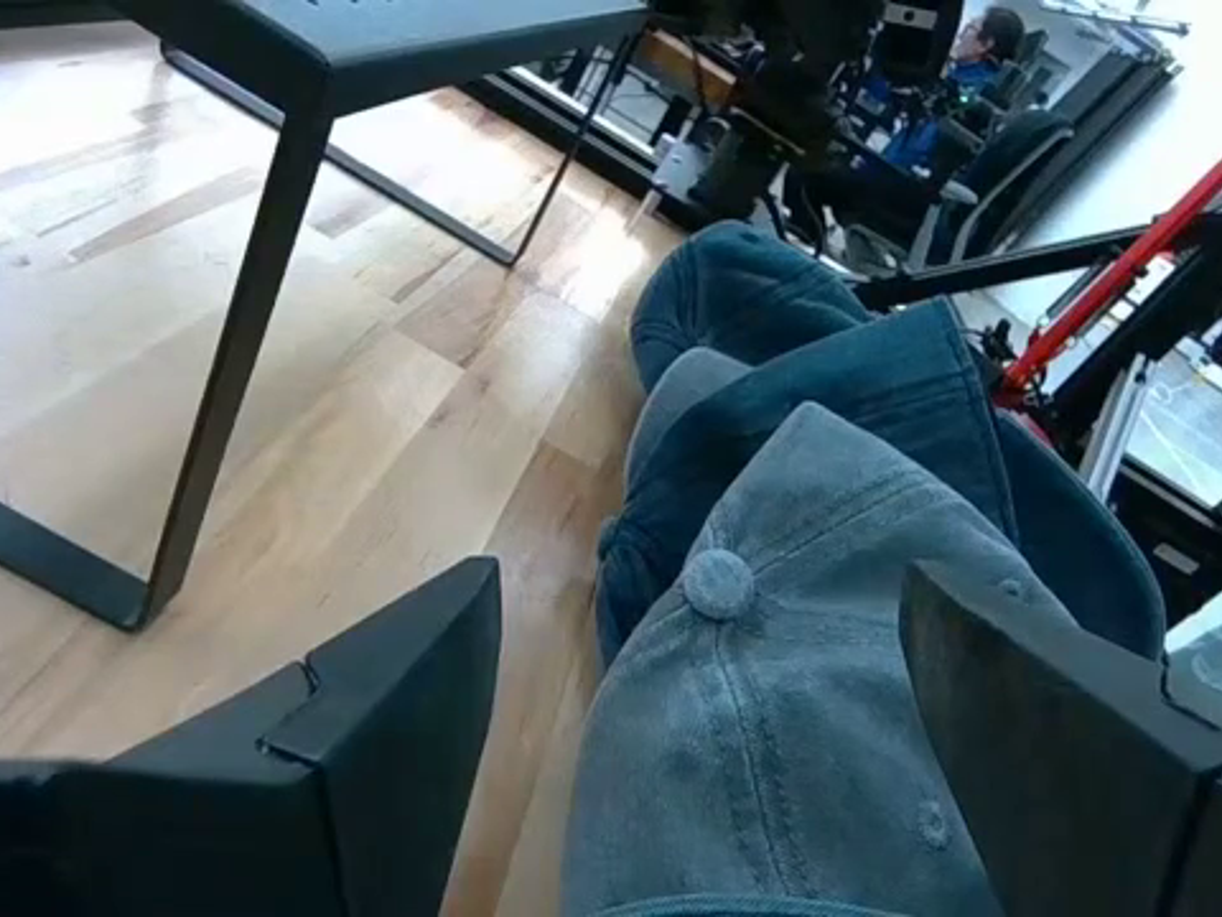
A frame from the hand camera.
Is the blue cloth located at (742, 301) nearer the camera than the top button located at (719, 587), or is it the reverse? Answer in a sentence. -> Between the blue cloth located at (742, 301) and the top button located at (719, 587), the lens is nearest to the top button.
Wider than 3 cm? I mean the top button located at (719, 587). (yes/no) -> No
